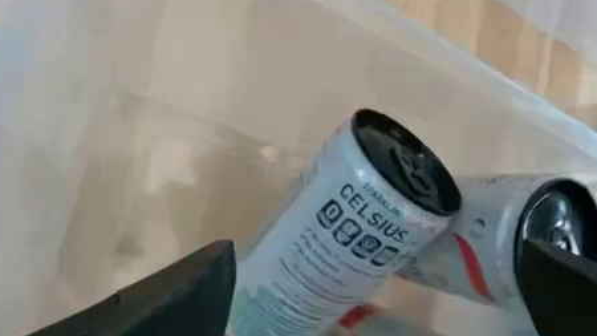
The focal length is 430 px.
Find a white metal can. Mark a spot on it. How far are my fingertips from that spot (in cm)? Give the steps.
Where the fingertips would meet: pixel (382, 264), depth: about 10.9 cm
White metal can: pixel (316, 267), depth: about 17.2 cm
Forward = object depth - fingertip depth = 17.2 - 10.9 = 6.3 cm
Right of the fingertips: about -2.0 cm
Down from the fingertips: about 1.2 cm
Total distance = sqrt(forward^2 + right^2 + down^2) = sqrt(6.3^2 + (-2.0)^2 + 1.2^2) = 6.7 cm
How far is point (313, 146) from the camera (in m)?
0.283
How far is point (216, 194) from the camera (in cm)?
25.4
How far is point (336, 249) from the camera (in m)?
0.166
